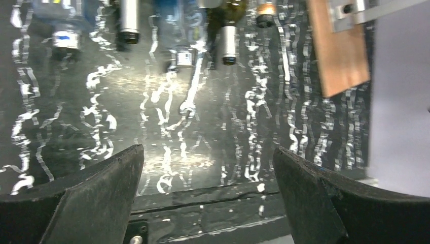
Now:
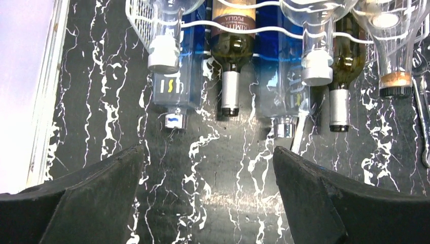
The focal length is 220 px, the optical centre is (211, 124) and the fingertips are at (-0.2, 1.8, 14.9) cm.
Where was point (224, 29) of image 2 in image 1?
out of view
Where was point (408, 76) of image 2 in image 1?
[274, 7]
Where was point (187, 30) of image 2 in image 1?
out of view
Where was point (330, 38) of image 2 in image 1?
out of view
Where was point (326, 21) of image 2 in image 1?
out of view
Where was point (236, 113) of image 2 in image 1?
[137, 39]
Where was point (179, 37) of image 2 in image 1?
out of view
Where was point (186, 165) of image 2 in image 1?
[85, 97]
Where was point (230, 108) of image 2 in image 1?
[131, 32]
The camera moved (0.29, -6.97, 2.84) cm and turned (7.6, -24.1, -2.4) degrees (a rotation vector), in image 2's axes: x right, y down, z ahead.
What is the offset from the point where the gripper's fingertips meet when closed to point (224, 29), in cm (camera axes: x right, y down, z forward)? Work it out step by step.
In image 1: out of view, so can't triangulate
Depth ~ 29.3 cm
Right of the camera ~ 1.9 cm
Down from the camera ~ -12.6 cm
Offset = (right, down, depth) - fingertips = (1.9, -12.6, 29.3) - (-0.2, 1.8, 14.9) = (2.1, -14.4, 14.4) cm
Between the fingers? no
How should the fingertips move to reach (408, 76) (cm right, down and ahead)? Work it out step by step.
In image 1: (274, 7)
Lens distortion: small
With the camera's turn undone = (274, 7) rotated by (-7.6, 24.1, 2.4) degrees = (392, 24)
Disparity in y = 24 - 76 = -52 px
Pixels from centre = 24 - 124 = -100 px
Depth = (focal length * move down - pixels from centre * move ahead) / disparity = (220 * (-6.97) - (-100) * 2.84) / (-52) = (-1533.4 - (-284)) / (-52) = -1249.4 / (-52) = 24.0 cm
Right of the camera ~ 21.9 cm
Down from the camera ~ -5.3 cm
Offset = (right, down, depth) - fingertips = (21.9, -5.3, 24.0) - (-0.2, 1.8, 14.9) = (22.1, -7.1, 9.1) cm
Between the fingers? no
